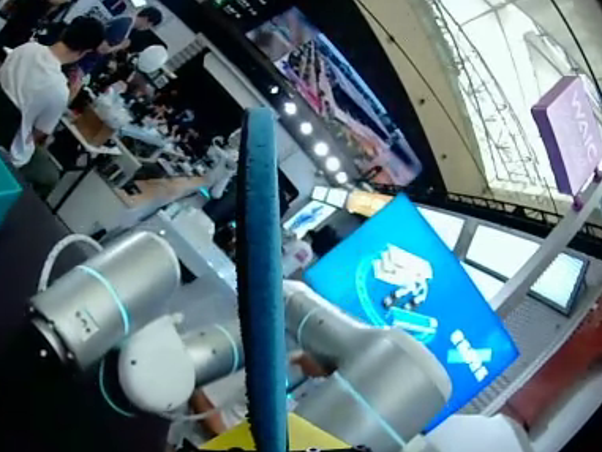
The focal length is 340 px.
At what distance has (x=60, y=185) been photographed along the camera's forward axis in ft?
6.633

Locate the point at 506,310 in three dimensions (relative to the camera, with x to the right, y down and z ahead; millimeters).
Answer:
(1247, 449, 1696)

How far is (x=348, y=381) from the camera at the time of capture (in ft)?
1.035

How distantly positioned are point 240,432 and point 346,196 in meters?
5.780

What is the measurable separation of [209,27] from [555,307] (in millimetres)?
6958

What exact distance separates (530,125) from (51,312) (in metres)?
5.504

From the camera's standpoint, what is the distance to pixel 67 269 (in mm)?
746

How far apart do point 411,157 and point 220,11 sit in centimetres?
464.2

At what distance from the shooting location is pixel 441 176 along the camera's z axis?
5877mm

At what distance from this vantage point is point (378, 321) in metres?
1.498

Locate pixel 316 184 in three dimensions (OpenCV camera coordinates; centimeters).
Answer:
(29.5, -78.3, 619.6)

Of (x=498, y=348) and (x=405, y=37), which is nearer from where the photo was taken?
(x=498, y=348)

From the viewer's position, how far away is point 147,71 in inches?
179.26

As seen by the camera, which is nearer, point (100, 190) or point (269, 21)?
point (100, 190)

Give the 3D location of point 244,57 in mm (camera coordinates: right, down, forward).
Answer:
(-1022, -3303, 5841)

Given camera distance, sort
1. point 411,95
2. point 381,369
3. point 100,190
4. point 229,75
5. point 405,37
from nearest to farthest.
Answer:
point 381,369 < point 100,190 < point 405,37 < point 411,95 < point 229,75

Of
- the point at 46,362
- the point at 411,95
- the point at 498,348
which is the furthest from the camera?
the point at 411,95

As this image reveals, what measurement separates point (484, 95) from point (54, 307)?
5829mm

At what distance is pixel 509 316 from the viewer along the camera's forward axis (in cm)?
247.1

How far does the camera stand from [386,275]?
1531 millimetres

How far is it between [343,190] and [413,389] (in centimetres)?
565.5

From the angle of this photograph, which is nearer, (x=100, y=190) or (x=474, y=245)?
(x=100, y=190)

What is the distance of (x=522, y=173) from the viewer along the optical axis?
4552mm
